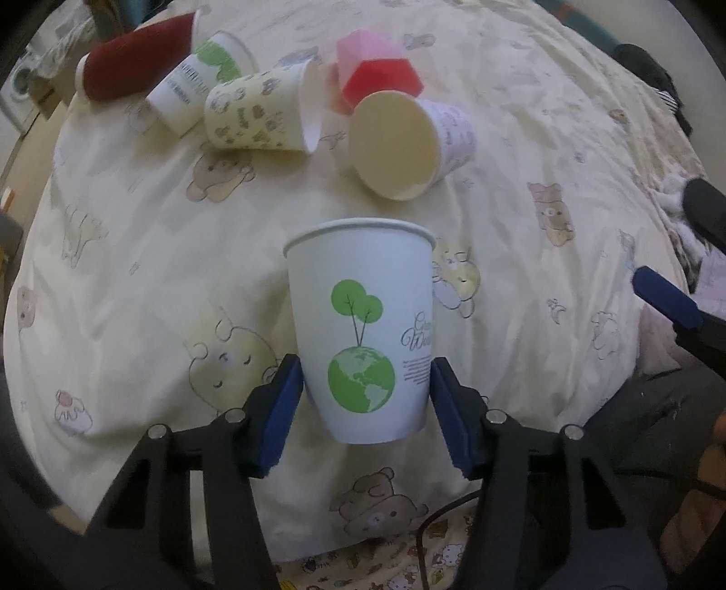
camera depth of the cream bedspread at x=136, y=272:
13 centimeters
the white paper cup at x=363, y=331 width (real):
5 centimeters
